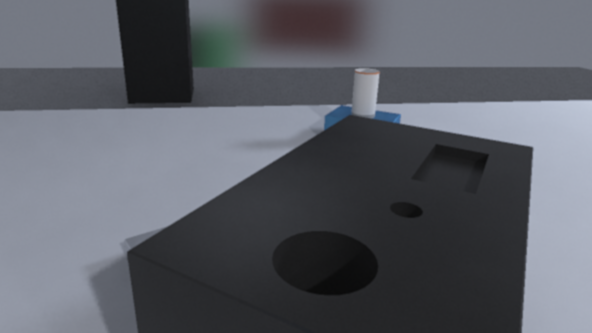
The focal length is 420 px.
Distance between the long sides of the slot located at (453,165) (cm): 2.1
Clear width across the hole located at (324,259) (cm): 2.5
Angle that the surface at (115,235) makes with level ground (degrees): 0
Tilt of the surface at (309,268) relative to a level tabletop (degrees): 90
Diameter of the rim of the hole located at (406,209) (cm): 1.0
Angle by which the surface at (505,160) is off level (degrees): 0
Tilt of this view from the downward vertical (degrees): 67
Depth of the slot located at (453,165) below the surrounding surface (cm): 0.4
